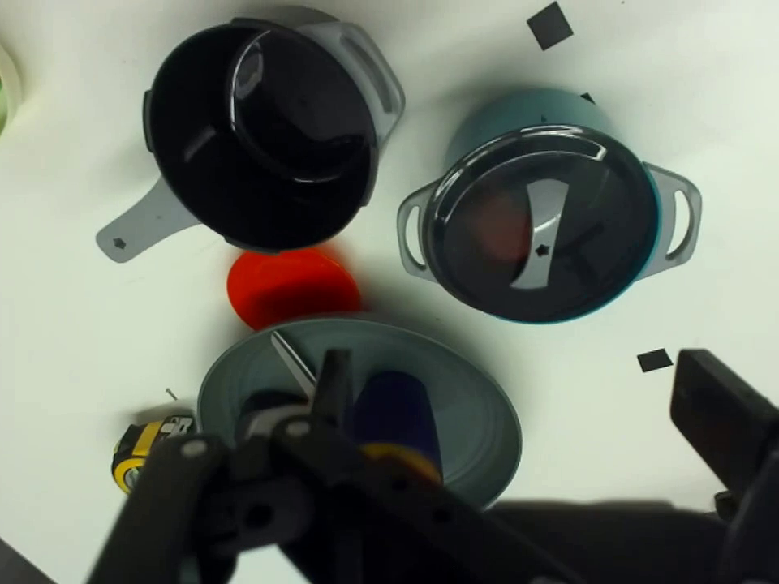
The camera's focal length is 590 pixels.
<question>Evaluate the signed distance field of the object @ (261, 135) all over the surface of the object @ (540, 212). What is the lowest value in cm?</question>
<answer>about 1.8 cm</answer>
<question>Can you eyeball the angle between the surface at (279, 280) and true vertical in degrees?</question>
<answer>about 87 deg</answer>
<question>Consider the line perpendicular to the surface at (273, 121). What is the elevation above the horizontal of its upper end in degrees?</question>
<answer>about 82 deg</answer>
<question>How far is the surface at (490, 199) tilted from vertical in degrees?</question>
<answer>about 84 deg</answer>
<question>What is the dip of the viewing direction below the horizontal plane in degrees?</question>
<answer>about 57 deg</answer>
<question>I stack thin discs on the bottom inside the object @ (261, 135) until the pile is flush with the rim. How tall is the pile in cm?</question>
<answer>about 8.2 cm</answer>
